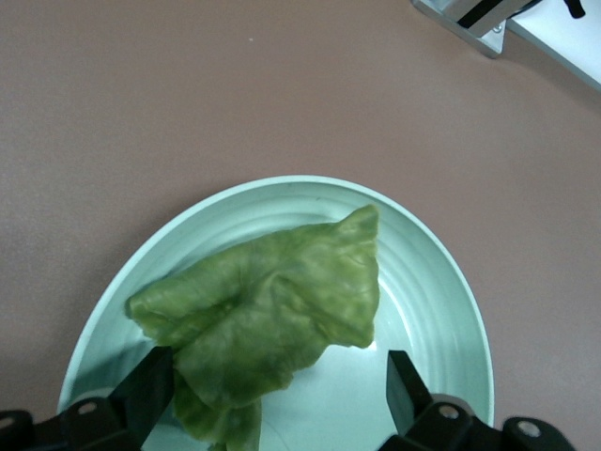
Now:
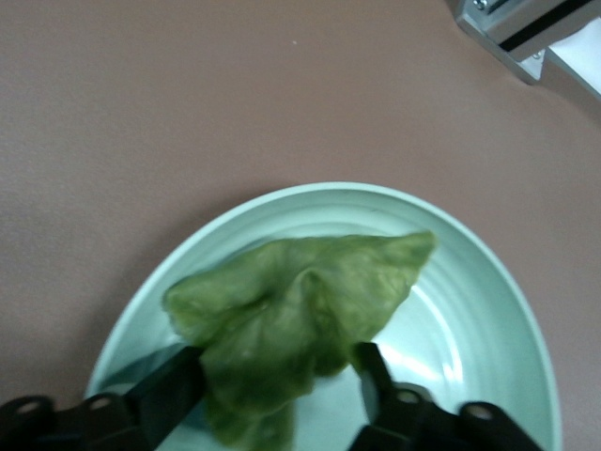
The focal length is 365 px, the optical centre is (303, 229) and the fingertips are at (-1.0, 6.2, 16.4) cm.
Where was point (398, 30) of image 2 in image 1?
[355, 18]
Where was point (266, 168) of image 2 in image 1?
[228, 163]
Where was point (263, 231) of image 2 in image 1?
[215, 230]
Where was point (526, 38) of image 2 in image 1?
[482, 14]
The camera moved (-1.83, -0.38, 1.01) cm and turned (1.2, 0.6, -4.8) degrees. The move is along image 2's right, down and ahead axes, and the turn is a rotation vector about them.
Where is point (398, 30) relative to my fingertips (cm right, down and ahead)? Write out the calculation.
Same point in image 1: (355, 18)
Lens distortion: small
Without the rotation = (355, 18) rotated by (-1.2, -0.6, 4.8) degrees = (367, 33)
Parallax in x = 367 - 398 = -31 px
Pixels from centre = 367 - 303 = 64 px
Depth = (focal length * move right - pixels from centre * move ahead) / parallax = (365 * (-1.83) - 64 * 1.01) / (-31) = (-667.95 - 64.64) / (-31) = -732.59 / (-31) = 23.6 cm
Right of the camera = (x - centre x) * depth / focal length = (398 - 303) * 23.6 / 365 = 6.1 cm
Down from the camera = (y - centre y) * depth / focal length = (30 - 229) * 23.6 / 365 = -12.9 cm
Offset = (right, down, depth) - fingertips = (6.1, -12.9, 23.6) - (-1.0, 6.2, 16.4) = (7.1, -19.1, 7.2) cm
Is that point where the fingertips would close? no
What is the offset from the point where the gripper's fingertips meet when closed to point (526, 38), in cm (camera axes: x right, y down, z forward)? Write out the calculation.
Same point in image 1: (482, 14)
Lens distortion: small
Without the rotation = (482, 14) rotated by (-1.2, -0.6, 4.8) degrees = (492, 40)
Parallax in x = 492 - 526 = -34 px
Pixels from centre = 492 - 303 = 189 px
Depth = (focal length * move right - pixels from centre * move ahead) / parallax = (365 * (-1.83) - 189 * 1.01) / (-34) = (-667.95 - 190.89) / (-34) = -858.84 / (-34) = 25.3 cm
Right of the camera ≈ 15.6 cm
Down from the camera ≈ -13.4 cm
Offset = (right, down, depth) - fingertips = (15.6, -13.4, 25.3) - (-1.0, 6.2, 16.4) = (16.6, -19.6, 8.9) cm
Is that point where the fingertips would close? no
